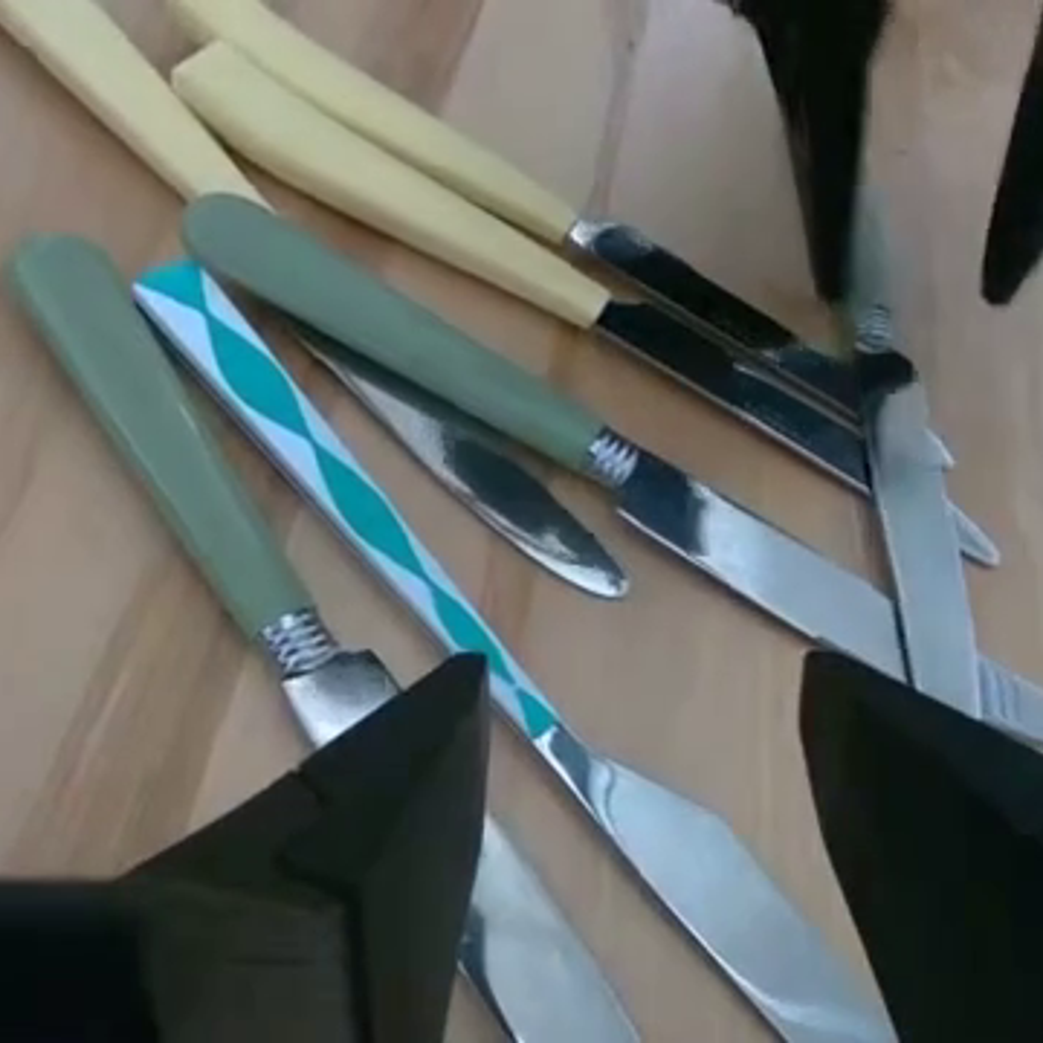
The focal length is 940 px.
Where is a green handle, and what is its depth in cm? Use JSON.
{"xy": [62, 273], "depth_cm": 18.0}
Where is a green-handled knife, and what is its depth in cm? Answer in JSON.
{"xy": [525, 960], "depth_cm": 14.8}
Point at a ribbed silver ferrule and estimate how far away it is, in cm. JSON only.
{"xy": [299, 641], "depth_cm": 16.0}
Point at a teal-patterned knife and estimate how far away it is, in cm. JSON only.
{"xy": [685, 853], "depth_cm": 16.2}
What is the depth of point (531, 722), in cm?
16.6
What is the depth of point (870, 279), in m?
0.251
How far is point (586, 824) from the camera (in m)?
0.163
